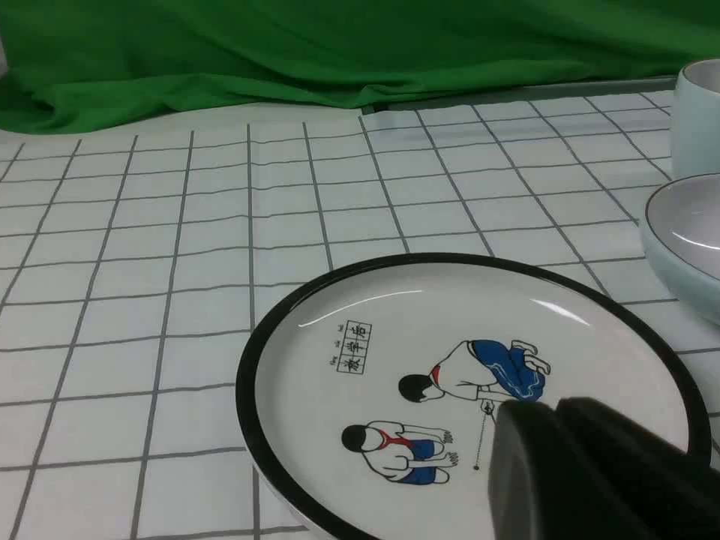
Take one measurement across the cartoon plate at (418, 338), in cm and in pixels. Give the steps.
Physical size ≈ 18.5 cm
Edge pixels: (237, 396), (699, 396)
Size in the image = 699 − 237 = 462 px
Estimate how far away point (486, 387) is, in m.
0.300
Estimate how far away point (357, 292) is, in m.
0.351
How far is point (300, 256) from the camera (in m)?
0.410
